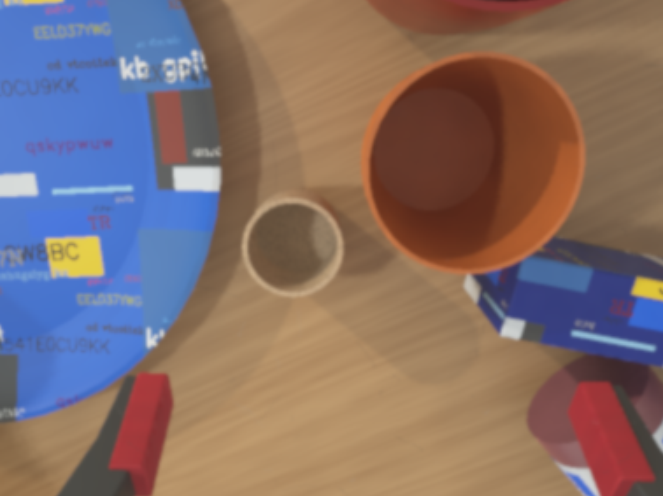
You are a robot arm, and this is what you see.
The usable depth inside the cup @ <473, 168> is 76 mm.
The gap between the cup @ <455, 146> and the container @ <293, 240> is 17 mm.
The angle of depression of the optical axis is 78 degrees.
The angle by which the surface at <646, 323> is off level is 0 degrees.
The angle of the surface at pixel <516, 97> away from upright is 5 degrees.
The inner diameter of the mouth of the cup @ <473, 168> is 64 mm.
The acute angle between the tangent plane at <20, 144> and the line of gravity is 90 degrees.
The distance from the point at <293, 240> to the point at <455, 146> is 80 mm.
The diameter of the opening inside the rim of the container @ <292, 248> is 36 mm.
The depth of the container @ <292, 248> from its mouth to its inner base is 31 mm.
